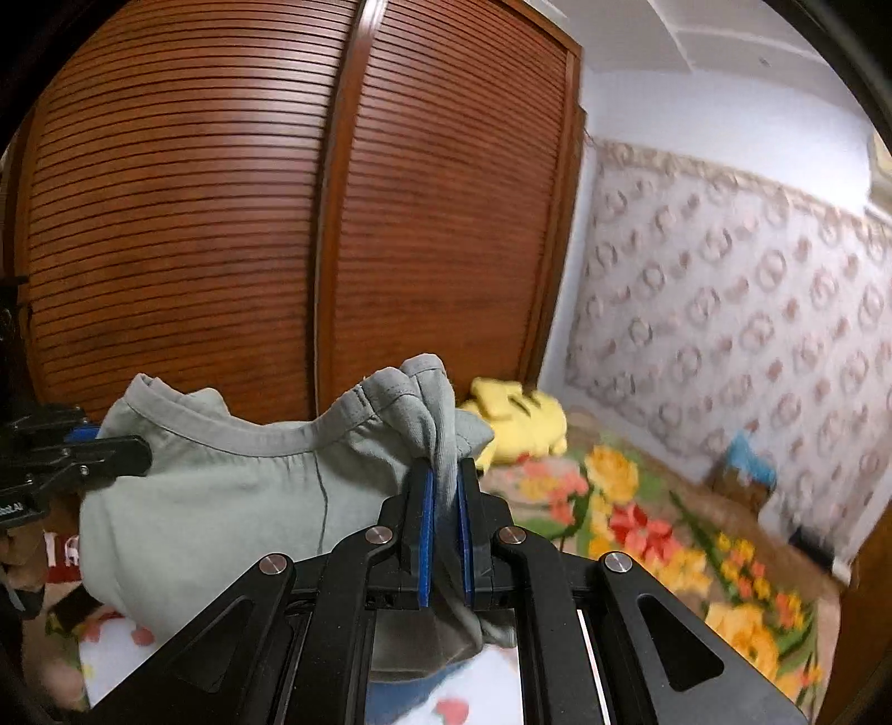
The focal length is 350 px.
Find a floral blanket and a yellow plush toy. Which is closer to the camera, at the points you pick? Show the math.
Floral blanket: at (596, 499), depth ≈ 85.5 cm
Yellow plush toy: at (528, 424), depth ≈ 97.4 cm
Comparison: 85.5 < 97.4
Closer: floral blanket
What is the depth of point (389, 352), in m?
0.832
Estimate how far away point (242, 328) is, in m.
0.606
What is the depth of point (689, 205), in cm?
125.3
